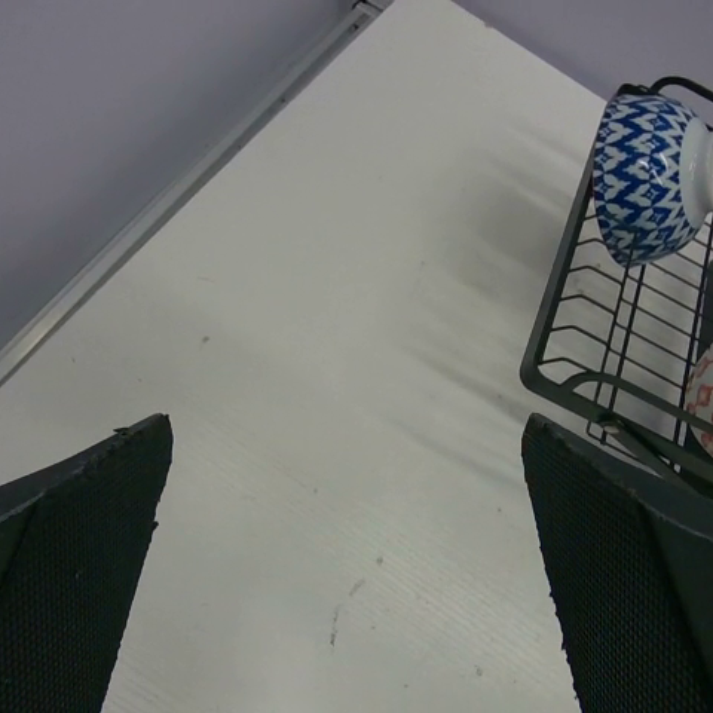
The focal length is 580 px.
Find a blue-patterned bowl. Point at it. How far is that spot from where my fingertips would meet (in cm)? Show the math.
Where the fingertips would meet: at (339, 457), depth ~ 14.8 cm
Blue-patterned bowl: at (661, 164), depth ~ 34.2 cm
Ahead = object depth - fingertip depth = 34.2 - 14.8 = 19.4 cm
Right of the fingertips ~ 18.1 cm
Down from the fingertips ~ -14.2 cm
Straight-line distance = sqrt(ahead**2 + right**2 + down**2) = sqrt(19.4**2 + 18.1**2 + (-14.2)**2) = 30.1 cm
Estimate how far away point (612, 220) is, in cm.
36.1
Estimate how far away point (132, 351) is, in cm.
40.1
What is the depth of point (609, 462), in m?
0.109
